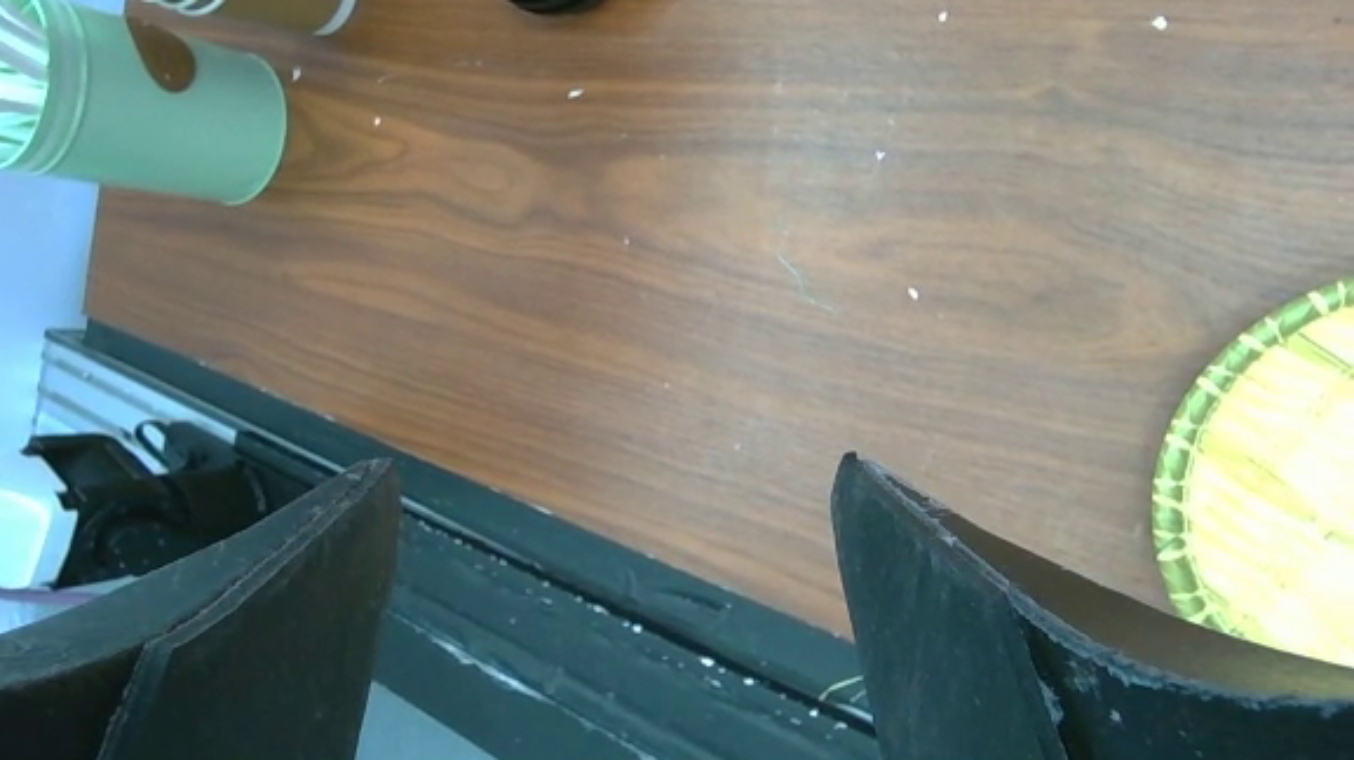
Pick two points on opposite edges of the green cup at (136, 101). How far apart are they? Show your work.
Physical span ≈ 9.7 cm
Opposite edges: (124, 185), (148, 27)
Apparent span = √((148 − 124)² + (185 − 27)²) = 160 px
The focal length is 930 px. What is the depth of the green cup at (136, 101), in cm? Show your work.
Distance = focal length × physical span / apparent span = 930 × 9.7 / 160 = 56.4 cm
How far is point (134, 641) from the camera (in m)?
0.074
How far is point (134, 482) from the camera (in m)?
0.538
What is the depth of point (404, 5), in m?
0.570
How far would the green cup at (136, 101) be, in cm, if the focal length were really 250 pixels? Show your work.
Distance = focal length × physical span / apparent span = 250 × 9.7 / 160 = 15.2 cm
